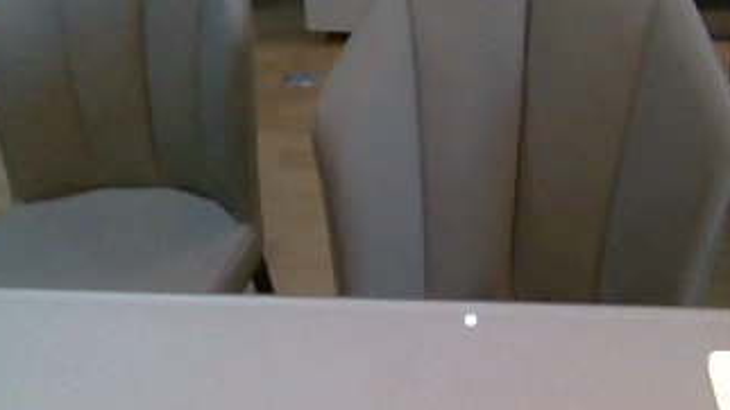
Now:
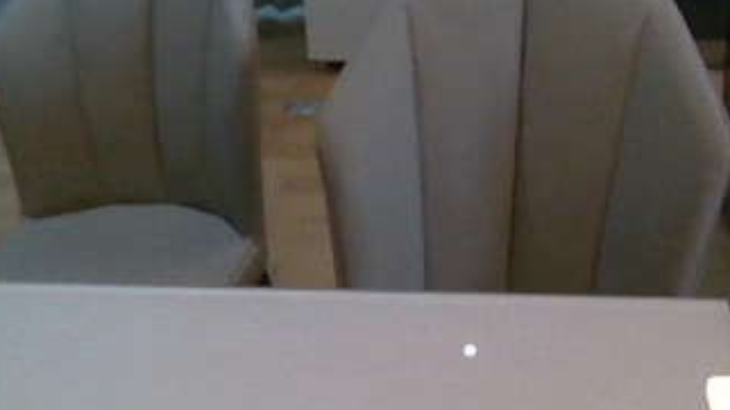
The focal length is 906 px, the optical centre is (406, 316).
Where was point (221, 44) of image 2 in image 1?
[214, 24]
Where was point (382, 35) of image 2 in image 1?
[380, 21]
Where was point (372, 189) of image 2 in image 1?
[370, 182]
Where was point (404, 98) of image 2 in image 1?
[403, 87]
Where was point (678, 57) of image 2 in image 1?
[689, 45]
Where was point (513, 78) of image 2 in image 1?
[517, 65]
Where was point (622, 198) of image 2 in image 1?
[629, 191]
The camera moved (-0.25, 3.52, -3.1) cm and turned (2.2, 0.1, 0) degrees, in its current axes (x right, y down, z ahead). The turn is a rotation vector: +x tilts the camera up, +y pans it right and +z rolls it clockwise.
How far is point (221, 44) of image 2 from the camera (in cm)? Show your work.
In image 1: (214, 24)
Lens distortion: small
Without the rotation = (214, 24) rotated by (-2.2, -0.1, 0) degrees = (215, 62)
Parallax in y = 62 - 44 = 18 px
Pixels from centre = 62 - 316 = -254 px
Depth = (focal length × move down - pixels from centre × move ahead) / parallax = (906 × 3.52 - (-254) × (-3.1)) / 18 = (3189.12 - 787.4) / 18 = 2401.72 / 18 = 133.4 cm
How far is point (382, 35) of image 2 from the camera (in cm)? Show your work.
In image 1: (380, 21)
Lens distortion: small
Without the rotation = (380, 21) rotated by (-2.2, -0.1, 0) degrees = (379, 59)
Parallax in y = 59 - 35 = 24 px
Pixels from centre = 59 - 316 = -257 px
Depth = (focal length × move down - pixels from centre × move ahead) / parallax = (906 × 3.52 - (-257) × (-3.1)) / 24 = (3189.12 - 796.7) / 24 = 2392.42 / 24 = 99.7 cm
